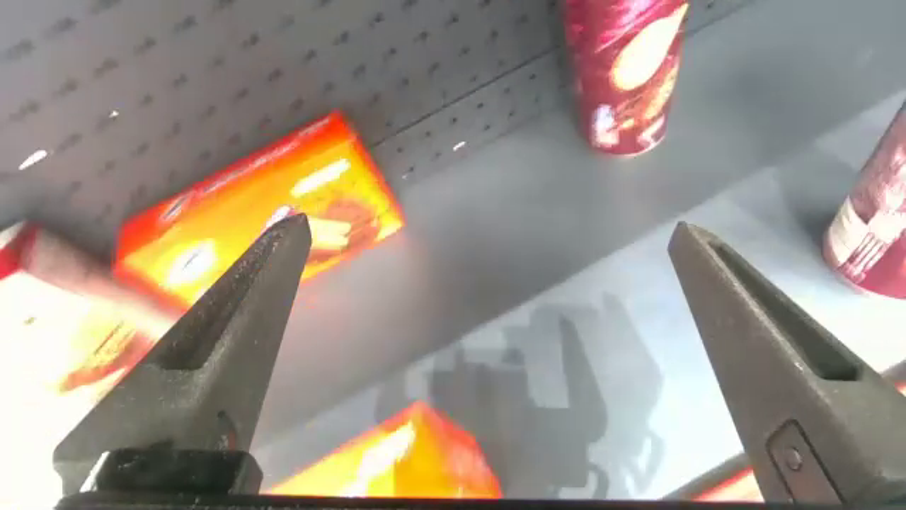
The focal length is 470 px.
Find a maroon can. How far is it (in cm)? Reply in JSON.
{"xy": [624, 33], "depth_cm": 28.7}
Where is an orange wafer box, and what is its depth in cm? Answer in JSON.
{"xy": [313, 176], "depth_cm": 32.7}
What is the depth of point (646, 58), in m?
0.303
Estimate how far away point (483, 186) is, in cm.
39.9
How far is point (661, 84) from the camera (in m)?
0.323
